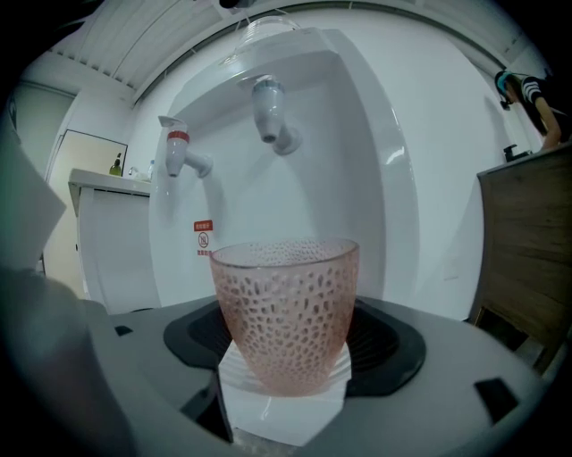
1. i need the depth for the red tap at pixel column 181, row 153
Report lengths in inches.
4.3 in
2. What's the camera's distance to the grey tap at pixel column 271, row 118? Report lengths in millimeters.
76 mm
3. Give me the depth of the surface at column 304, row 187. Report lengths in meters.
0.114 m
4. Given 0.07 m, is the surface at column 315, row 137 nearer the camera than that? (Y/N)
N
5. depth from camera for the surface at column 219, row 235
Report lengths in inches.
5.5 in
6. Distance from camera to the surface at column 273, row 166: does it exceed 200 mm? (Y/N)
N
